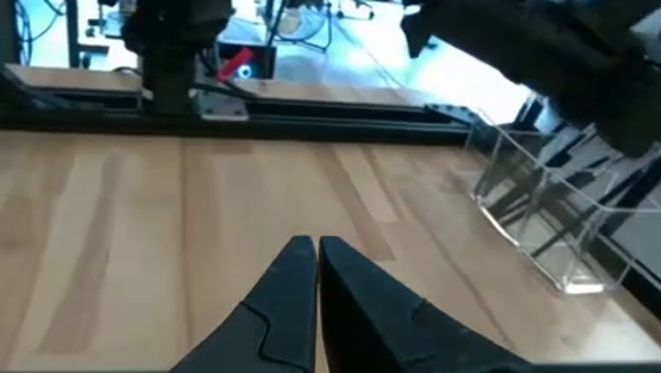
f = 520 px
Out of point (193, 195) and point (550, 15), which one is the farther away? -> Point (193, 195)
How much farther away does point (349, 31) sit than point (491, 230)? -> Around 349.2cm
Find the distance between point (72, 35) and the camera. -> Around 231.1cm
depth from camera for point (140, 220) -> Around 39.6cm
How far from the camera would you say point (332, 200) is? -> Around 47.5cm
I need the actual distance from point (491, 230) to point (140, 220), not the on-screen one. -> Around 30.4cm
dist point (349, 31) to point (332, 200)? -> Around 370.1cm
